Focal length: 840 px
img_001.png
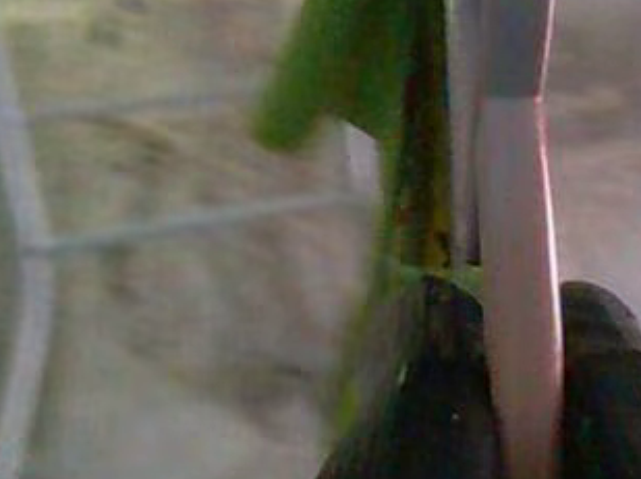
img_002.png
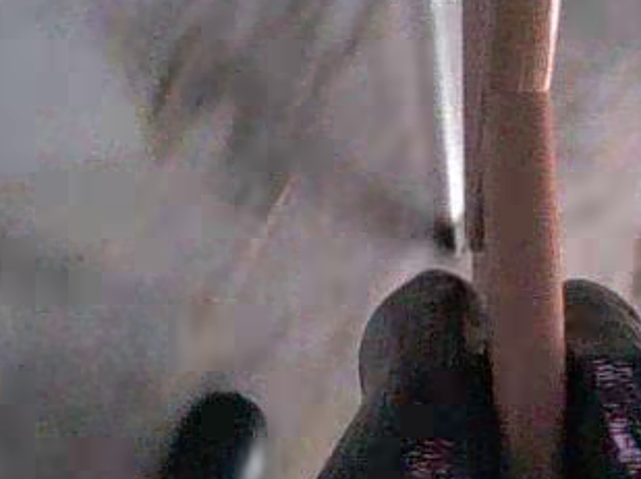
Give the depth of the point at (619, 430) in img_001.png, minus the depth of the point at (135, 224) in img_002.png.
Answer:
-0.599 m
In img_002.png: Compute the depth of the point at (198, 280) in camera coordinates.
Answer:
0.654 m
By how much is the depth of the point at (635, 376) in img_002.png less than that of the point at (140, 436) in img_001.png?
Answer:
0.823 m
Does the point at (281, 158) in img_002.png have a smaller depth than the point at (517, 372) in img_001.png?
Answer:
No
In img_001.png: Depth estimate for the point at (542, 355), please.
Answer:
0.067 m
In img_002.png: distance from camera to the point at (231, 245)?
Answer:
0.659 m
